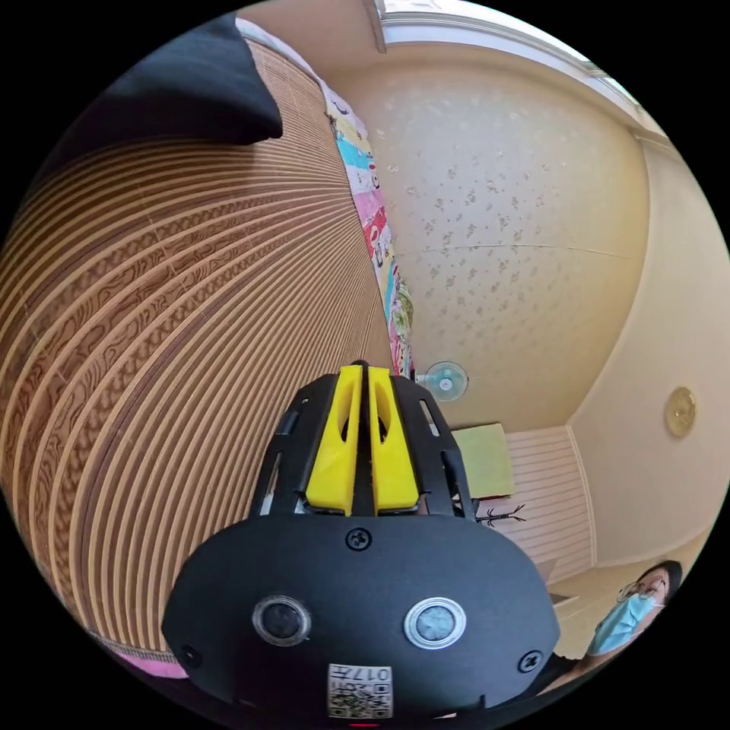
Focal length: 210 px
> Given 0.1 m, is the point at (242,432) nearer the camera than that?
No.
> Give the depth of the point at (532,252) relative to the camera. In meters, please. Just the number.
1.196
> How far does the point at (542,304) lie from the point of view of this shot? In meters, please. Just the number.
1.469
> How far from the camera would you say the point at (207,508) is? In meters, please. Just the number.
0.115
> Estimate depth: the point at (515,292). In meters, please. Just the number.
1.459
> Depth of the point at (420,312) from the viewer? In meters, please. Just the number.
1.746
